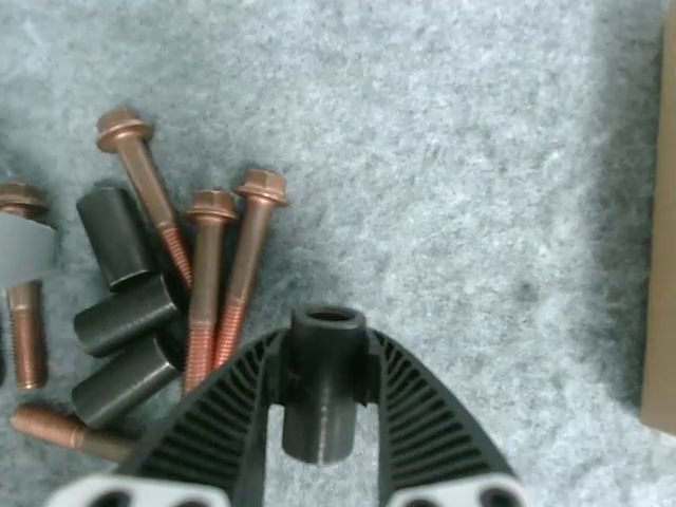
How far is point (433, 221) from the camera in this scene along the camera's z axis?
0.171 metres

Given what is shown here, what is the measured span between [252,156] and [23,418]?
119 mm

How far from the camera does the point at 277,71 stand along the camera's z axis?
185 mm

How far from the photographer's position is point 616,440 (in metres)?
0.155

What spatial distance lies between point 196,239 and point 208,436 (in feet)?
0.293

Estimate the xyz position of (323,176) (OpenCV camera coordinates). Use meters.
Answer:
(-0.010, -0.029, 0.176)

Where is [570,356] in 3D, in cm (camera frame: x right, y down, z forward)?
(7.4, 3.4, 16.1)

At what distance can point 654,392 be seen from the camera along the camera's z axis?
0.481ft

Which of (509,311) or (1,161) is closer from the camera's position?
(509,311)

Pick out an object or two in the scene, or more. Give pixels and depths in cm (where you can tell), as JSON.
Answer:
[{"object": "box wall", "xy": [663, 264]}, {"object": "dark sleeve", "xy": [323, 391], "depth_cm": 11.6}]

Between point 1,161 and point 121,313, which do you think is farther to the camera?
point 1,161

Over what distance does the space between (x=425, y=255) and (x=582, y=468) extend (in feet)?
0.280

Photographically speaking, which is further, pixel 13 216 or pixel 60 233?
pixel 60 233

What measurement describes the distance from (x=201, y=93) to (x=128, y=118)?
0.029m

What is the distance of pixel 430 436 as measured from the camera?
90 millimetres

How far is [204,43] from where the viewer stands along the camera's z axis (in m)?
0.189

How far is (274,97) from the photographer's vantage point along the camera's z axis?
18.3cm

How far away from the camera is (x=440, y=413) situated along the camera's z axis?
94 mm
